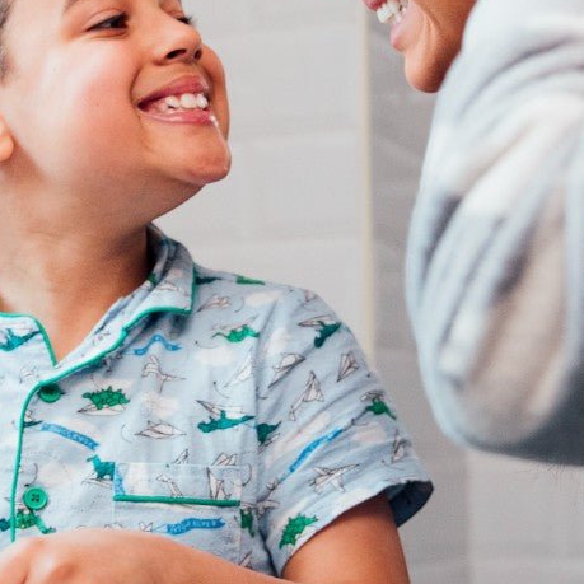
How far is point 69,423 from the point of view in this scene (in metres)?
1.13

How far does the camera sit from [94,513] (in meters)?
1.10

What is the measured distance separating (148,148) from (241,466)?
0.87 feet

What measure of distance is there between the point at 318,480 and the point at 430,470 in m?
0.69

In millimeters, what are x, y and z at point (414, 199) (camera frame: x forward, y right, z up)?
(1880, 149, 114)

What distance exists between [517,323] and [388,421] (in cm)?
69

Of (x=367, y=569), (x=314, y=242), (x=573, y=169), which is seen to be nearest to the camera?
(x=573, y=169)

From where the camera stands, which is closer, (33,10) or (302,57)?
(33,10)

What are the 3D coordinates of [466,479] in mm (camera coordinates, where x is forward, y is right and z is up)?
(1910, 215, -231)

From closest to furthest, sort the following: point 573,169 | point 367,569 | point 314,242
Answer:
point 573,169 < point 367,569 < point 314,242

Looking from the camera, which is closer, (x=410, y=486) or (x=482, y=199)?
(x=482, y=199)

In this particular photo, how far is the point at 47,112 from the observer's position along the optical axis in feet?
4.01

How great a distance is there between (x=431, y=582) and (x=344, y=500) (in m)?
0.71

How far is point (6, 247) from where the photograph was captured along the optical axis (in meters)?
1.27

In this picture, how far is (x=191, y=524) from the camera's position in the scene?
1108 millimetres

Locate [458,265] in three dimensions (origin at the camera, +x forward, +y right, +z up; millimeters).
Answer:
(487, 52, 8)

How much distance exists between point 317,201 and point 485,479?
42 centimetres

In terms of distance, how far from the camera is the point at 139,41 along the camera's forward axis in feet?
4.08

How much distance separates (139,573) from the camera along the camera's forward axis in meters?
0.87

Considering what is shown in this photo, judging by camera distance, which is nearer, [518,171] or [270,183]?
[518,171]

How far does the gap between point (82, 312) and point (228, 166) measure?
171mm

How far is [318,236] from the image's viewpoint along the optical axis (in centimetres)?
174

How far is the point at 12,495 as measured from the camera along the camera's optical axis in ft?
3.62
